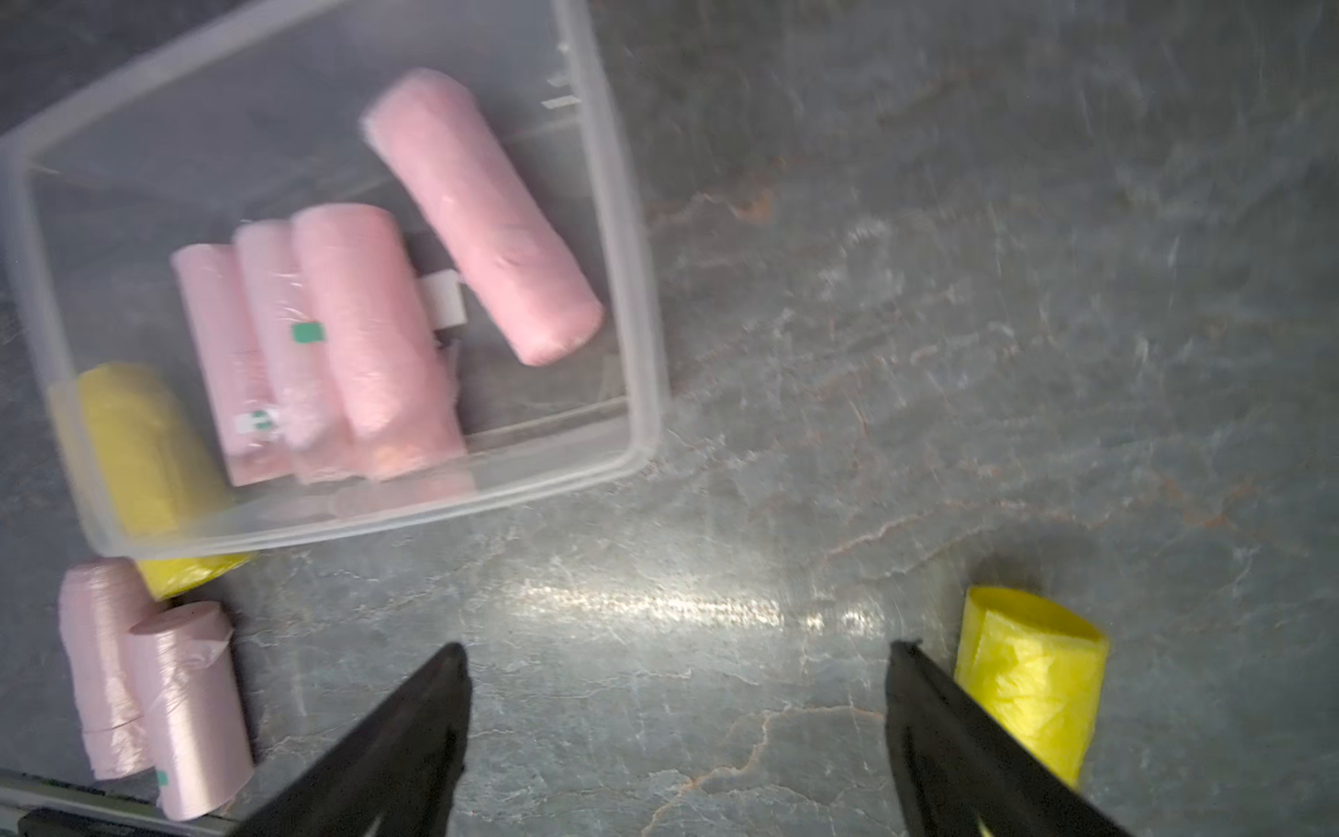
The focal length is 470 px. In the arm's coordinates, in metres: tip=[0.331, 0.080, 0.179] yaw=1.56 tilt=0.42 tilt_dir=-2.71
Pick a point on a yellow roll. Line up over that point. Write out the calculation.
Yellow roll: pixel (1029, 669)
Spot straight below the gripper: (730, 478)
Error right in the image ≈ 0.129 m
Error up in the image ≈ -0.059 m
Image right, in the arm's axes = (cos(yaw), sin(yaw)) = (cos(1.56), sin(1.56)) = (0.011, 1.000)
Image up, in the arm's axes = (-sin(yaw), cos(yaw)) = (-1.000, 0.011)
Move = error right × image right + error up × image up = 0.129 × (0.011, 1.000) + (-0.059) × (-1.000, 0.011) = (0.060, 0.128) m
New position = tip + move = (0.331, 0.080) + (0.060, 0.128) = (0.391, 0.208) m
Length of the move = √(0.060² + 0.128²) = 0.141 m
Lined up before the move (within 0.02 m)? 0.141 ≥ 0.02, so no
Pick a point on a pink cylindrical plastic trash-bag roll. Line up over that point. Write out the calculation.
Pink cylindrical plastic trash-bag roll: pixel (178, 655)
Spot straight below the gripper: (730, 478)
Error right in the image ≈ -0.361 m
Error up in the image ≈ -0.125 m
Image right, in the arm's axes = (cos(yaw), sin(yaw)) = (cos(1.56), sin(1.56)) = (0.011, 1.000)
Image up, in the arm's axes = (-sin(yaw), cos(yaw)) = (-1.000, 0.011)
Move = error right × image right + error up × image up = -0.361 × (0.011, 1.000) + (-0.125) × (-1.000, 0.011) = (0.121, -0.362) m
New position = tip + move = (0.331, 0.080) + (0.121, -0.362) = (0.452, -0.282) m
Length of the move = √(0.121² + (-0.362)²) = 0.382 m
Lined up before the move (within 0.02 m)? 0.382 ≥ 0.02, so no
